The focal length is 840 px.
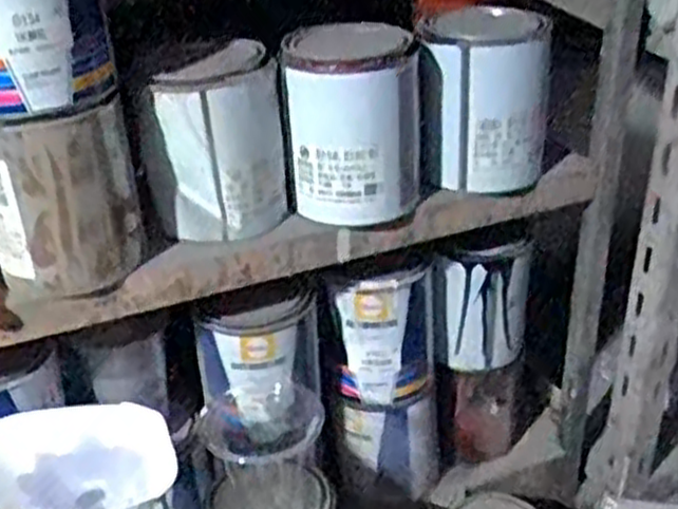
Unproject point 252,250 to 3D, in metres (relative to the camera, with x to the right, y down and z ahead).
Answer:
(-0.066, -0.003, 0.641)

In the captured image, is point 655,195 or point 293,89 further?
point 655,195

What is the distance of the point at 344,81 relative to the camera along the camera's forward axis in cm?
59.1

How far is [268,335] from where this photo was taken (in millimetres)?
687

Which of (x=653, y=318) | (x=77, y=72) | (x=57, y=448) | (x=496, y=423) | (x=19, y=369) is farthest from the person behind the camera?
(x=496, y=423)

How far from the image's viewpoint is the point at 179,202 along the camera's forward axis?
64.2cm

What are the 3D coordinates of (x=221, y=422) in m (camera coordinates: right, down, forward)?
(-0.103, 0.147, 0.735)

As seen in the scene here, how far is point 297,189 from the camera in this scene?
0.67 m

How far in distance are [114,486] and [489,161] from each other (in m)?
0.38

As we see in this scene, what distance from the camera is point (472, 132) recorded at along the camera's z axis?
2.202ft

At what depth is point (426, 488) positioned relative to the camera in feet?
2.78

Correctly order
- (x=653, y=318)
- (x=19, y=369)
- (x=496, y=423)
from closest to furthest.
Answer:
1. (x=19, y=369)
2. (x=653, y=318)
3. (x=496, y=423)

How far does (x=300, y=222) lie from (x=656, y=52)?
0.31 m

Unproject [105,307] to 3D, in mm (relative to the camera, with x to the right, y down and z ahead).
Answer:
(-169, 39, 607)

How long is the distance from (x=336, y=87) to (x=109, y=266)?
0.678 feet

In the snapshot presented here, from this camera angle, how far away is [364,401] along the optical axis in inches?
31.34

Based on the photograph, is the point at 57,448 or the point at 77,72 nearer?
the point at 77,72

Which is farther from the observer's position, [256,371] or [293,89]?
[256,371]

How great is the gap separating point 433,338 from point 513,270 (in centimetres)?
10.1

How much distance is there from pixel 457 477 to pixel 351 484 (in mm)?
119

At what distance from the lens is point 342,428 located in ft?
2.69

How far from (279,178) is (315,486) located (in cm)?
25.9

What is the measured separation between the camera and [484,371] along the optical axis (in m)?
0.85
